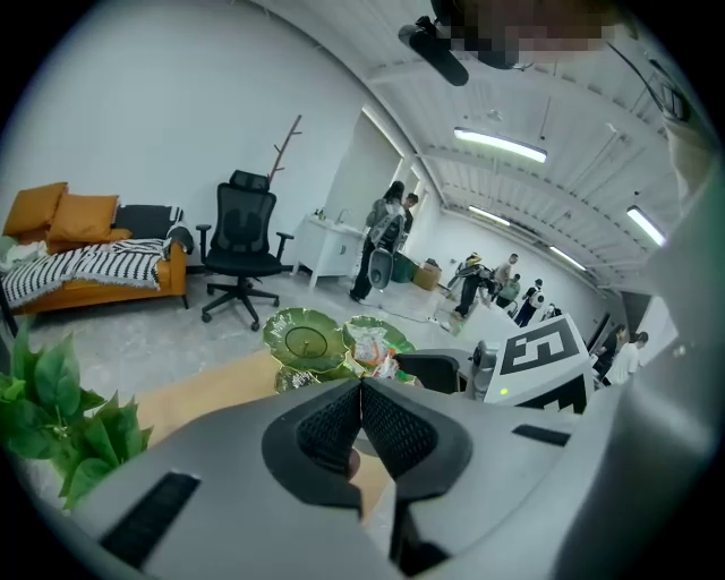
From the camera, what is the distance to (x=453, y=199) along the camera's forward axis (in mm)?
4396

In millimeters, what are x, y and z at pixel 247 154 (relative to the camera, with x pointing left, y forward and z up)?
(1059, 1172, 1295)

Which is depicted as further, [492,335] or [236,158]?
[492,335]

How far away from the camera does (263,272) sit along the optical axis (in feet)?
3.397

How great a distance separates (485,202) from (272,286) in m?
4.977

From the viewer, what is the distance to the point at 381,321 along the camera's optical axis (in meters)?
0.408

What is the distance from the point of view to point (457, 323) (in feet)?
8.796

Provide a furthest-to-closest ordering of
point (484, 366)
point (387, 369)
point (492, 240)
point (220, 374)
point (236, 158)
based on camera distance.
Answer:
point (492, 240), point (236, 158), point (220, 374), point (387, 369), point (484, 366)

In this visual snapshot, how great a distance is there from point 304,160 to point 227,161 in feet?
2.739

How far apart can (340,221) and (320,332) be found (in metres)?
2.325

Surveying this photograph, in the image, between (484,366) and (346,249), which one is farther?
(346,249)

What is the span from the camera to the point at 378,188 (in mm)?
2762

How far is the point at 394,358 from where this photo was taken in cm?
23.3

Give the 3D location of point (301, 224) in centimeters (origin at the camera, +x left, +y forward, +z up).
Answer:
(74.6, 203.7, 86.2)

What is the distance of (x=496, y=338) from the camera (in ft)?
7.059

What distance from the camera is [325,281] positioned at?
240.8 centimetres

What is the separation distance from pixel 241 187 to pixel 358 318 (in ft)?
5.317
